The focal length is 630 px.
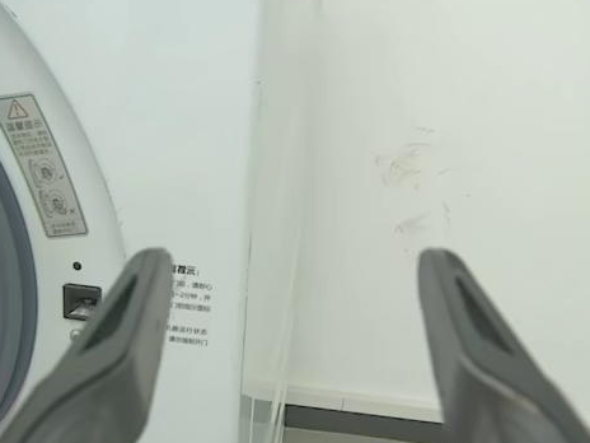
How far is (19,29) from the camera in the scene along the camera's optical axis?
12.10 inches

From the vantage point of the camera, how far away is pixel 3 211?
35.5 centimetres

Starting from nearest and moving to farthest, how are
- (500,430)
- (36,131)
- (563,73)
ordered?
(500,430) → (36,131) → (563,73)

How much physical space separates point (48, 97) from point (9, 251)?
0.312 feet

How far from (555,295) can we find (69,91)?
0.865m

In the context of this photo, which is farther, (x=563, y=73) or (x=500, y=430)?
(x=563, y=73)

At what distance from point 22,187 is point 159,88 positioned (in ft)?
0.354

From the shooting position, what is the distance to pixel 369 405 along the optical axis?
1055 mm

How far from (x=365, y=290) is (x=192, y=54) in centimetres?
75.6

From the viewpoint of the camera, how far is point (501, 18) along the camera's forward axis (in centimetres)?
87.7

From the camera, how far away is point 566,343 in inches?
39.34

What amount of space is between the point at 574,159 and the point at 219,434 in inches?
29.45

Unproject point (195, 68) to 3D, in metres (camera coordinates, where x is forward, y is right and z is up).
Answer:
(0.303, -0.048, 0.074)

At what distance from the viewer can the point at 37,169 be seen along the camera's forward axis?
13.62 inches

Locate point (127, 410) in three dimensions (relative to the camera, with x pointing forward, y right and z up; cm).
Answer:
(8.6, -2.3, -2.6)

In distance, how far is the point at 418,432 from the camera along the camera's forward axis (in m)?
1.057

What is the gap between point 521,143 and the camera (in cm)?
92.2

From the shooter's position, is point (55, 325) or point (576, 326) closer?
point (55, 325)

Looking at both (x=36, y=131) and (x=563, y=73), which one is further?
(x=563, y=73)

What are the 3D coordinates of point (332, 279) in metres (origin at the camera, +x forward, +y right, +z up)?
(1.017, 0.060, -0.093)

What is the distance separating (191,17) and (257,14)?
3.1cm

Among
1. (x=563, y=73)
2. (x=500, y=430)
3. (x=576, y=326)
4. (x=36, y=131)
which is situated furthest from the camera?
(x=576, y=326)

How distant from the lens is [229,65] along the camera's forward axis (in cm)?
30.1
